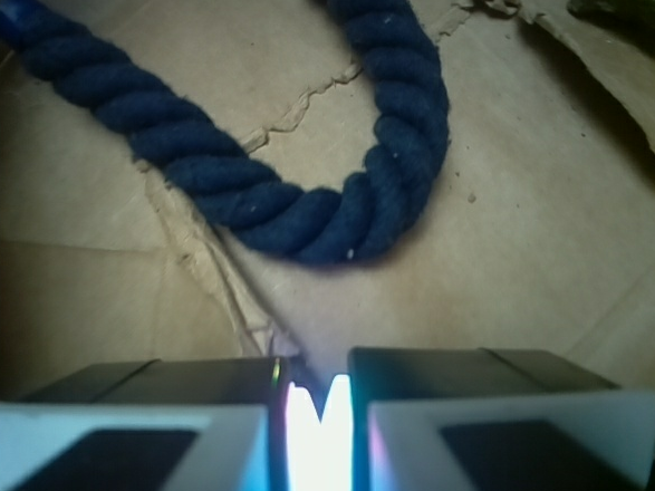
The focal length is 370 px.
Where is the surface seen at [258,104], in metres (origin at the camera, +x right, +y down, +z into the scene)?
(-0.020, -0.041, 0.105)

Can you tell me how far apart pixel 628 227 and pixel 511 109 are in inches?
1.74

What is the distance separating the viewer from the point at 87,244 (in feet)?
0.30

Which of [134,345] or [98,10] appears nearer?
[134,345]

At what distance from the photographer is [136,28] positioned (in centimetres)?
11.0

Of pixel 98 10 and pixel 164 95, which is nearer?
pixel 164 95

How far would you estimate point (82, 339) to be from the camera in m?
0.09

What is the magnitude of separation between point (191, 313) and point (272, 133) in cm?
5.4

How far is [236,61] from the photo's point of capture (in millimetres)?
108

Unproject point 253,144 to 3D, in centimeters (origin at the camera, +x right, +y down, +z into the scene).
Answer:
(-2.1, -2.8, 10.2)

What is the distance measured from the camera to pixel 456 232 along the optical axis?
0.316ft

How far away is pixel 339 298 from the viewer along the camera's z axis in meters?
0.09

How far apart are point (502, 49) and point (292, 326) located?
99 mm

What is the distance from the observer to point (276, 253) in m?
0.09

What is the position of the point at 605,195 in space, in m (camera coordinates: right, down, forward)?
(0.075, -0.013, 0.097)

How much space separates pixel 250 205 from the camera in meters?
0.09

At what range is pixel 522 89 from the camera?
0.10m

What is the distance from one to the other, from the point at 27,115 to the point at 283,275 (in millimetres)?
92

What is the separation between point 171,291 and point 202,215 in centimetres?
2.1

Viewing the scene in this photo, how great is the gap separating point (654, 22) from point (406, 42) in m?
0.07
